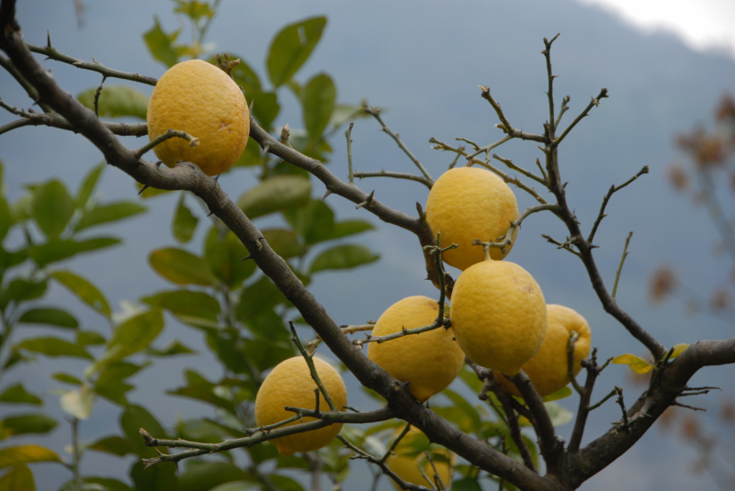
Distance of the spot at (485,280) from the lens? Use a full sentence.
Along the camera's viewing axis, the spot at (485,280) is 55.5 cm out.
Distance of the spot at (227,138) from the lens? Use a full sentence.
Along the camera's viewing axis, the spot at (227,138) is 54.3 cm out.
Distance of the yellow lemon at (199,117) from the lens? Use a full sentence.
Along the camera's viewing axis, the yellow lemon at (199,117) is 53.6 cm out.
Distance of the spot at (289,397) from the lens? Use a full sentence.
Along the camera's viewing axis, the spot at (289,397) is 61.7 cm out.
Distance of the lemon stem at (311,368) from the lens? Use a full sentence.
Along the camera's viewing axis, the lemon stem at (311,368) is 55.7 cm out.
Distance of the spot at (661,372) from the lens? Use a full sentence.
Along the camera's viewing axis, the spot at (661,372) is 68.3 cm out.
